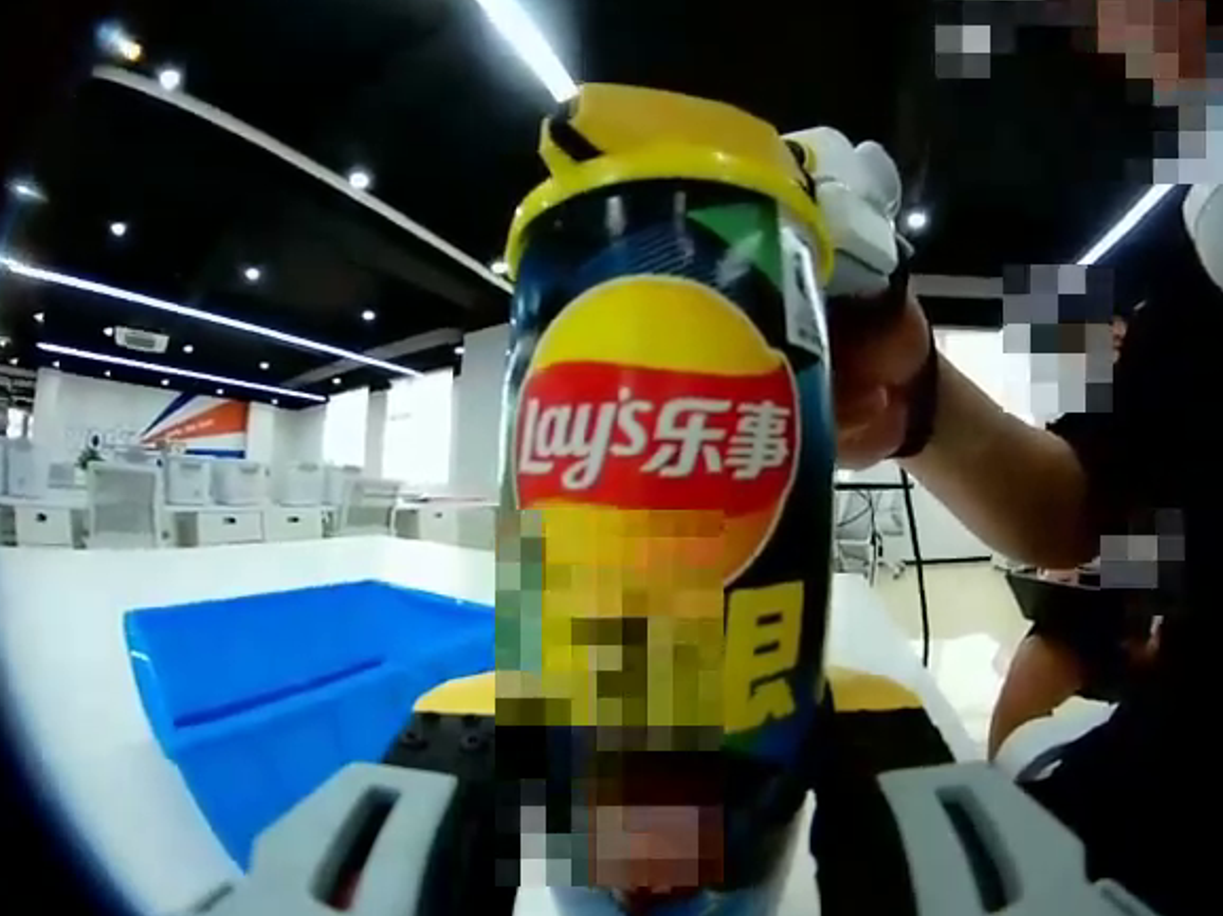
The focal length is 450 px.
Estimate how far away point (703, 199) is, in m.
0.067
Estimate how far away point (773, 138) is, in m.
0.078
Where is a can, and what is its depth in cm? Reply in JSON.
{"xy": [663, 519], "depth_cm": 6.5}
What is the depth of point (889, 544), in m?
3.777
